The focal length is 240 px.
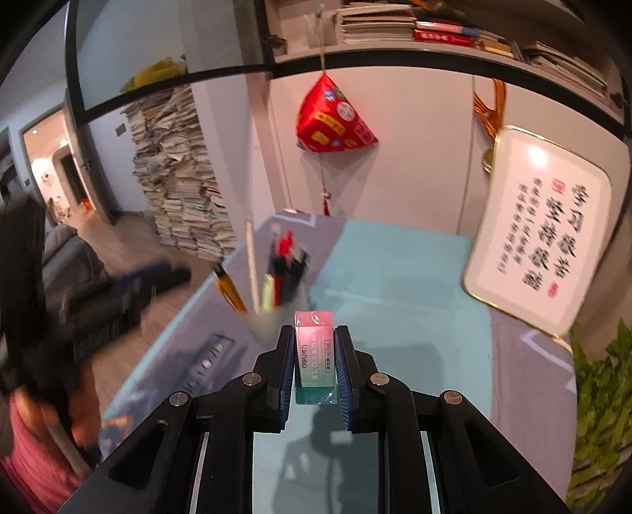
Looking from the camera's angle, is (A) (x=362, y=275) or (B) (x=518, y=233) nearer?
(B) (x=518, y=233)

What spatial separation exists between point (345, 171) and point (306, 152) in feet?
0.406

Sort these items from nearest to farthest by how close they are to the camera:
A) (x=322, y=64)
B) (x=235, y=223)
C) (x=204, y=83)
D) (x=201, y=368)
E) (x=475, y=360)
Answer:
(x=475, y=360) → (x=201, y=368) → (x=322, y=64) → (x=204, y=83) → (x=235, y=223)

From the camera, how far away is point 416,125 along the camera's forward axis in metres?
0.457

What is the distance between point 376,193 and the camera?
0.628 meters

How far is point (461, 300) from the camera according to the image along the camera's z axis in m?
0.288

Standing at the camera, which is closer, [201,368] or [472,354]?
[472,354]

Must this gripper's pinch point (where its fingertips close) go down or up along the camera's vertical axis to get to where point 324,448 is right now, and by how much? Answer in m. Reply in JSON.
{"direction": "down", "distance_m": 0.133}

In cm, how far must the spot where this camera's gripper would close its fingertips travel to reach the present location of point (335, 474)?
15.5

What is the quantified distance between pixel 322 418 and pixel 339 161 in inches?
23.59

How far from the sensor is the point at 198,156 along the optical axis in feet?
2.757

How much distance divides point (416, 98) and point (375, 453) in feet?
2.060

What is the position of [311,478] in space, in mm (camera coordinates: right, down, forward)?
(-2, 191, 163)

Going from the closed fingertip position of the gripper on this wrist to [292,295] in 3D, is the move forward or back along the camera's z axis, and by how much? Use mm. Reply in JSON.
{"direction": "forward", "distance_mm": 77}

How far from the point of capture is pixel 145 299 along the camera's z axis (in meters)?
0.132

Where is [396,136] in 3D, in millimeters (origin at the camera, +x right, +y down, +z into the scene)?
(197, -320, 497)

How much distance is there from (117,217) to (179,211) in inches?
91.35

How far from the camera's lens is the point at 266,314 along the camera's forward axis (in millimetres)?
204

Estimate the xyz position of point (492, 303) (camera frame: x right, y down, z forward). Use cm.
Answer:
(24.5, 4.6, 26.7)

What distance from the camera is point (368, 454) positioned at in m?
0.175

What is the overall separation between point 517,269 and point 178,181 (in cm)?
131.1

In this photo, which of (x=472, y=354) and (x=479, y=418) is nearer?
(x=479, y=418)

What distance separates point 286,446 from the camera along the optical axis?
0.190m

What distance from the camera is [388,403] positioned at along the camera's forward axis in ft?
0.207

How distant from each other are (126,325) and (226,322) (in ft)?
0.735

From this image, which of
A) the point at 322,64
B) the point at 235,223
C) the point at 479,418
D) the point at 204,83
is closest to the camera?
the point at 479,418

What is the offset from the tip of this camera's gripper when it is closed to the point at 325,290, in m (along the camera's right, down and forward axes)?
(0.015, -0.008, 0.212)
